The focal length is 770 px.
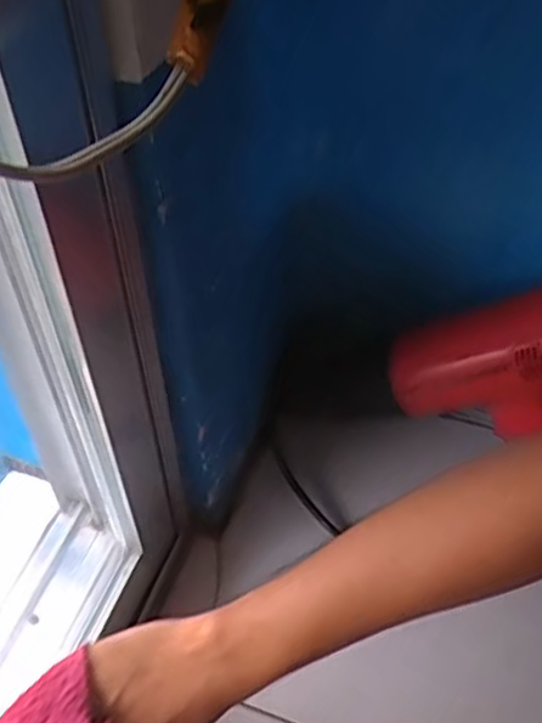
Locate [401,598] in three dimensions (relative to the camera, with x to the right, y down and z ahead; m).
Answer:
(0.069, 0.126, 0.407)

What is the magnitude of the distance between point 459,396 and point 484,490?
0.709ft

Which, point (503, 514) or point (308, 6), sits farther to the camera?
point (308, 6)

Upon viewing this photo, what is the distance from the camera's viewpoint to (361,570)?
41.2 cm

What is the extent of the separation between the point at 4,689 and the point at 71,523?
136 mm

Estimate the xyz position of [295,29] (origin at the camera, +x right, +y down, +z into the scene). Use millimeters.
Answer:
(17, -223, 519)

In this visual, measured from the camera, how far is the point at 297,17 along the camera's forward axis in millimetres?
511

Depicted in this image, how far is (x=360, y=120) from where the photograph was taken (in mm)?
587

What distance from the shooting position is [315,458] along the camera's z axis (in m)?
0.67

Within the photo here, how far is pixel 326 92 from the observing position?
571 mm

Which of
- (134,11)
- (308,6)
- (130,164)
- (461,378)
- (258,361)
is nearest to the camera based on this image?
(134,11)

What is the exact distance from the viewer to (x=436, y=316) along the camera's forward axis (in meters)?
0.65

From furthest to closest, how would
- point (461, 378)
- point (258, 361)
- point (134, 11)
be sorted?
1. point (258, 361)
2. point (461, 378)
3. point (134, 11)

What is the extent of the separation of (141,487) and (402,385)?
22.8 cm

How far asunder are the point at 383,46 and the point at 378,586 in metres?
0.36

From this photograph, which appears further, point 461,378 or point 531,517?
point 461,378

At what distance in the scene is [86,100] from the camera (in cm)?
31.0

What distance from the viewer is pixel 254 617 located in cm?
43.3

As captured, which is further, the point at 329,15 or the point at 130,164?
the point at 329,15

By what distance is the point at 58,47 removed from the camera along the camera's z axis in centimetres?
29.3

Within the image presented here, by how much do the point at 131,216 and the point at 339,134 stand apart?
0.27 metres

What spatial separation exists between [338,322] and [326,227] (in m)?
0.09

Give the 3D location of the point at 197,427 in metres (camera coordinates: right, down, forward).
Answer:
(-0.051, 0.045, 0.527)
